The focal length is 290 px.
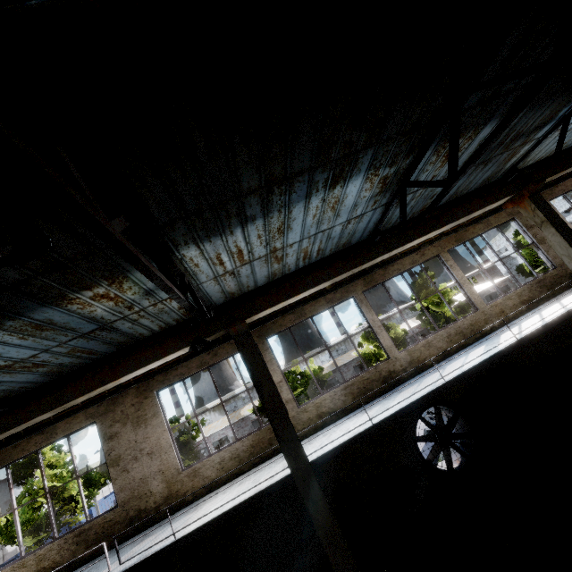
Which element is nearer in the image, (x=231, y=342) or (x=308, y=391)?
(x=231, y=342)

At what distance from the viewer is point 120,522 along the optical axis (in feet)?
27.7

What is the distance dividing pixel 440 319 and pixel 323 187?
82.5 ft

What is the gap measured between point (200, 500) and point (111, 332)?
18.7ft

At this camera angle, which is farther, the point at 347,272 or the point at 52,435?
the point at 52,435

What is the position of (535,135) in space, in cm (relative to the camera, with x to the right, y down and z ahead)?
(914, -551, 1046)

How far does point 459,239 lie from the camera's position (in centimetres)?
1194

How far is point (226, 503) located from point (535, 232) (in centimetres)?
1512

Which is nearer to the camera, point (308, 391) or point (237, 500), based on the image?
point (237, 500)

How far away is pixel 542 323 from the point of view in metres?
8.48

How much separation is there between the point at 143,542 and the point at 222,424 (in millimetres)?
24501

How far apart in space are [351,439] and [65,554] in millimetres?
8880

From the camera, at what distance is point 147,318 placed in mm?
8883

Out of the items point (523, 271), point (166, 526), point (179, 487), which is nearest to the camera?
point (166, 526)

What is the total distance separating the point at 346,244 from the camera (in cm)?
1134

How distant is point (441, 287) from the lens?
28.8 m

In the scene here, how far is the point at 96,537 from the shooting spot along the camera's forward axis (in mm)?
8320

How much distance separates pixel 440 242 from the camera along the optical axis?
11867mm

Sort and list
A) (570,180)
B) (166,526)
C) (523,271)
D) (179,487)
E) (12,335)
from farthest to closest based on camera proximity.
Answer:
(523,271)
(570,180)
(179,487)
(166,526)
(12,335)

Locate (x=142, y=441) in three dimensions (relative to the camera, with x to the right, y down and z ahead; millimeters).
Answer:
(-4589, 4989, 9148)

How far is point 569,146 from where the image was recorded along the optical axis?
13.7m

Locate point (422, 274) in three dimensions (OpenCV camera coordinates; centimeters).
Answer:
(1351, -111, 2834)

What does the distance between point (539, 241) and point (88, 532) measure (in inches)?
754
